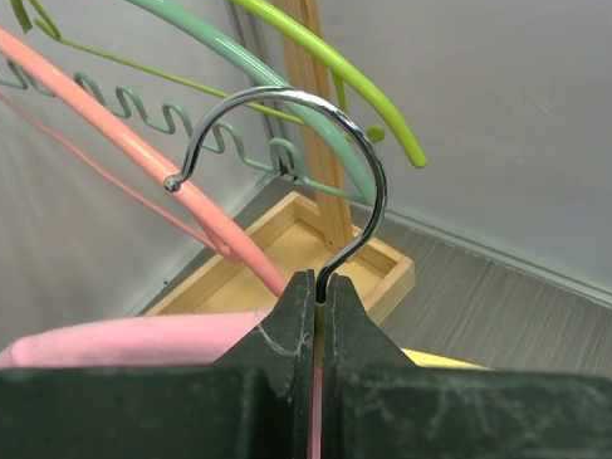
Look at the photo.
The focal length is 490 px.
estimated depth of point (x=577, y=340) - 0.581m
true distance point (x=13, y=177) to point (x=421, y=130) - 0.513m
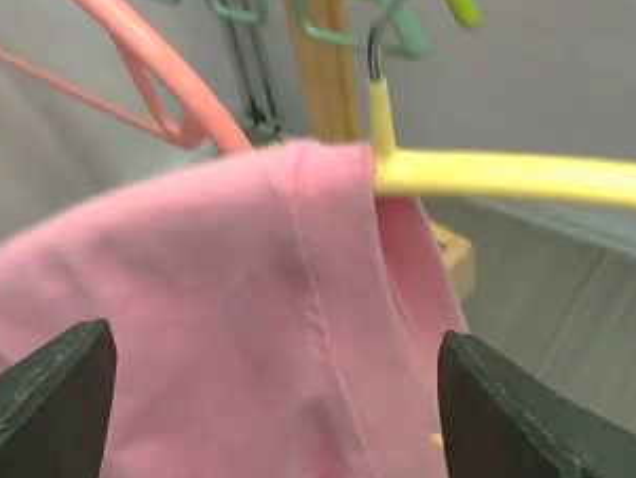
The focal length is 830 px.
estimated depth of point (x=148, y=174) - 0.864m
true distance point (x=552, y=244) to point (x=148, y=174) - 0.411m
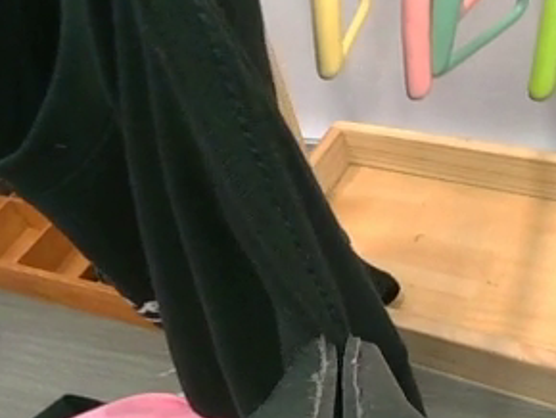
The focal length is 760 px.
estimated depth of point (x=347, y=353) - 0.131m
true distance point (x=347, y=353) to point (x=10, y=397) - 0.650m
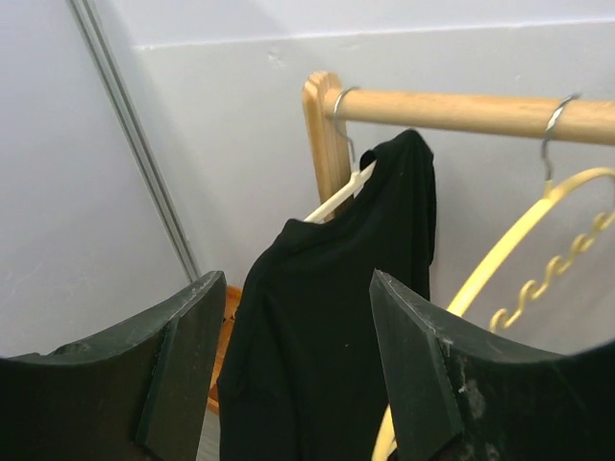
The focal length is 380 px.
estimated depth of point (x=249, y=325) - 0.286m
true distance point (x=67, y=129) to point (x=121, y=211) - 0.194m
